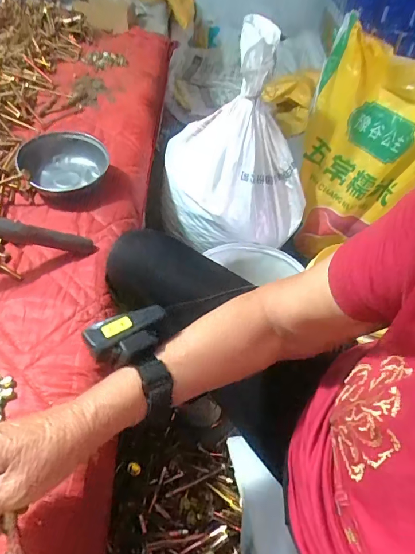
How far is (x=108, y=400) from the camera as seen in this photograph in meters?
0.301

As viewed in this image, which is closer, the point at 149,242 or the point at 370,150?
the point at 149,242

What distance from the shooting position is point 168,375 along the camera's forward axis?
1.078 feet

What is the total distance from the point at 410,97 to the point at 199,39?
168.2 cm

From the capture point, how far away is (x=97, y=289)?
1.667ft

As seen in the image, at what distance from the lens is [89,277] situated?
1.692ft

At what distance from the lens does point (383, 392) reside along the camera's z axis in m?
0.285

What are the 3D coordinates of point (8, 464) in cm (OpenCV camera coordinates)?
(-13.0, 12.3, 25.8)

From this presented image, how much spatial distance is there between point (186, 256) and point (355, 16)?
655 mm

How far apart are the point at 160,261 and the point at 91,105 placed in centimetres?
58.5

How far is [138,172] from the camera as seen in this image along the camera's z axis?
737 mm

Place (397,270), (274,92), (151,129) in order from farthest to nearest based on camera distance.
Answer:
(274,92)
(151,129)
(397,270)

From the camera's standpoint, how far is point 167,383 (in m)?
0.328

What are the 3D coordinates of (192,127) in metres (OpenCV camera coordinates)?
(-0.030, -0.311, 0.819)

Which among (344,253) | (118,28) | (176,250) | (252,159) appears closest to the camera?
(344,253)

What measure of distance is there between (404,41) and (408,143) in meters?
1.782

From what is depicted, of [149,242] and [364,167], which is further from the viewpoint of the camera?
[364,167]

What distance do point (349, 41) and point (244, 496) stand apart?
2.714 feet

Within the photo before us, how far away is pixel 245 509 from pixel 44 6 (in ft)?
4.791

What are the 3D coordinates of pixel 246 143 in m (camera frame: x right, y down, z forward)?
(0.072, -0.247, 0.729)

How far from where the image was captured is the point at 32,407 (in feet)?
1.314

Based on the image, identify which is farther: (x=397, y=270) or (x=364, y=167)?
(x=364, y=167)

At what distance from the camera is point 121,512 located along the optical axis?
0.584m
